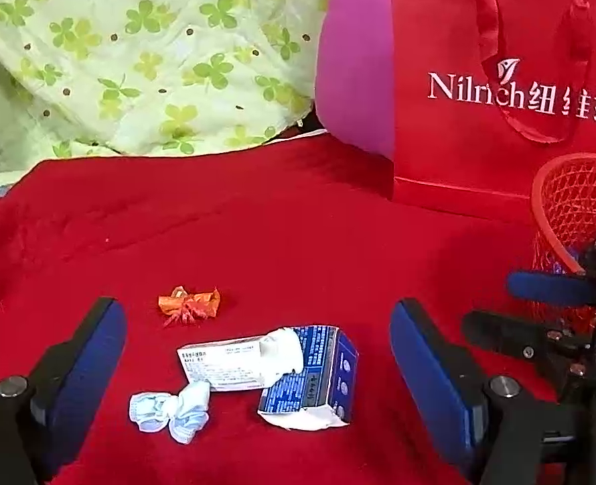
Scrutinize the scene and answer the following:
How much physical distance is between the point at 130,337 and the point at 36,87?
0.693m

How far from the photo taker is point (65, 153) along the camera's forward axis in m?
0.912

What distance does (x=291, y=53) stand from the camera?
947mm

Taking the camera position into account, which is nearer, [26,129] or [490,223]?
[490,223]

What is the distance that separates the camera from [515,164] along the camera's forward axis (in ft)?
1.547

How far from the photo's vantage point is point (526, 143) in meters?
0.449

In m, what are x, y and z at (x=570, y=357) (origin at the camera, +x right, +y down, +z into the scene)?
(0.112, 0.050, 0.137)

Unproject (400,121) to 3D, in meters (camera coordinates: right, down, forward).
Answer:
(0.138, -0.156, 0.515)

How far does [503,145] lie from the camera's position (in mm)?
467

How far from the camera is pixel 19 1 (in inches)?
28.70

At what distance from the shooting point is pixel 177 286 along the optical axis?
507 mm

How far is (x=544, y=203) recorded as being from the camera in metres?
0.365

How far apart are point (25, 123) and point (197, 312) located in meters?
0.853

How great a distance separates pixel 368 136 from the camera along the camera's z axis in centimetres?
70.0

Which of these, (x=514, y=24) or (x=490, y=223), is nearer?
(x=514, y=24)

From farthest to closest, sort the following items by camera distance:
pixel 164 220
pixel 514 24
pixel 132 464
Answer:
1. pixel 164 220
2. pixel 514 24
3. pixel 132 464

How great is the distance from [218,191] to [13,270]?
382 mm

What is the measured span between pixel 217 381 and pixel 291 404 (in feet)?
0.257

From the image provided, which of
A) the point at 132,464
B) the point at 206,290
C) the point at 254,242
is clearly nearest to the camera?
the point at 132,464

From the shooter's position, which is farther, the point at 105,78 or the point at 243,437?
the point at 105,78

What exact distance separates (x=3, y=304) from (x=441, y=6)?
28.89 inches

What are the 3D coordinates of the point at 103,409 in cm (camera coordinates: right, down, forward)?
(-19.4, 17.8, 36.5)

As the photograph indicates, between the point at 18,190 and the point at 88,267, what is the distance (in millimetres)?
243
